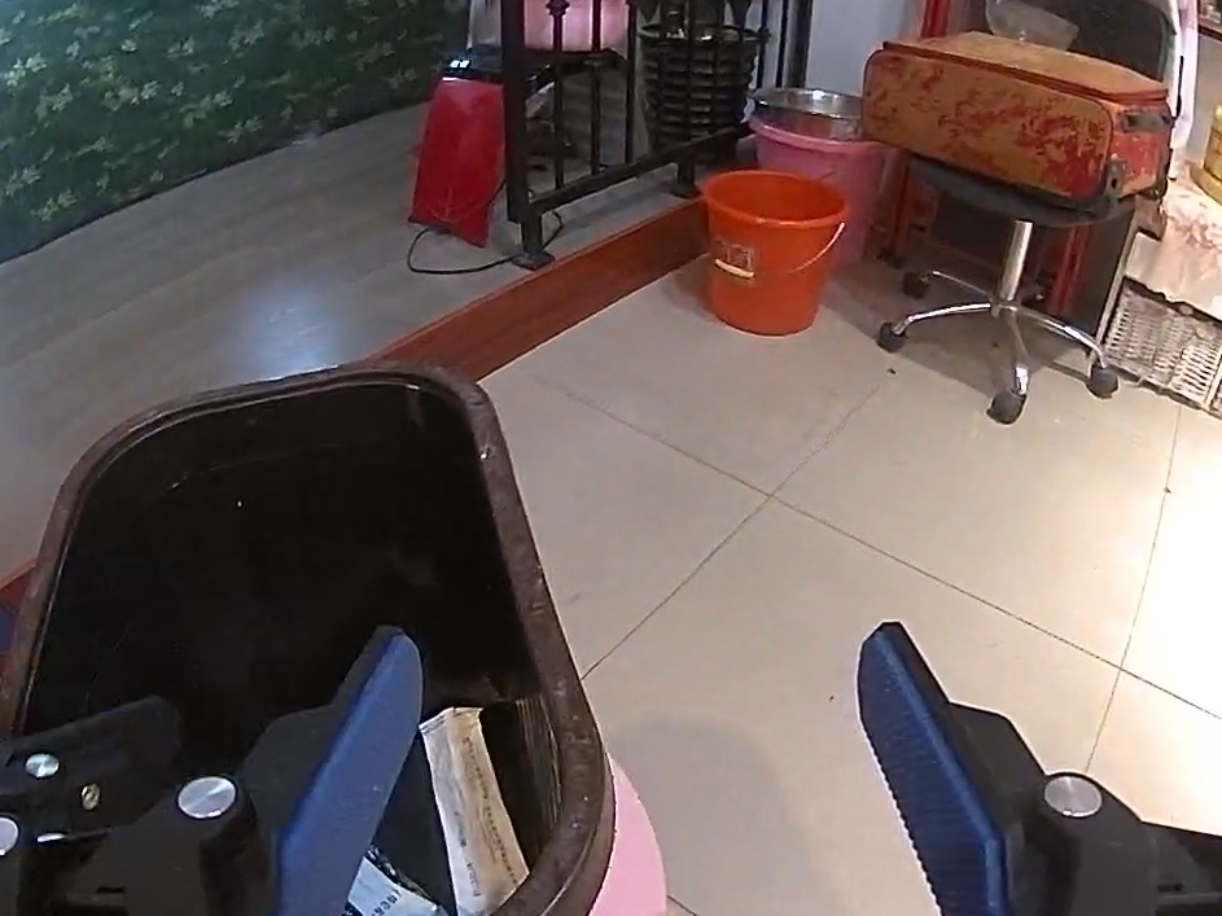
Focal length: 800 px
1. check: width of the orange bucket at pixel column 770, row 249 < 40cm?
yes
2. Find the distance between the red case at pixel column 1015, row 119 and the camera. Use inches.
42.7
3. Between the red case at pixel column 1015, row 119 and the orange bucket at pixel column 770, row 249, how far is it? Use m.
0.513
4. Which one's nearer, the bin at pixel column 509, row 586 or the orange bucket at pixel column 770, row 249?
bin
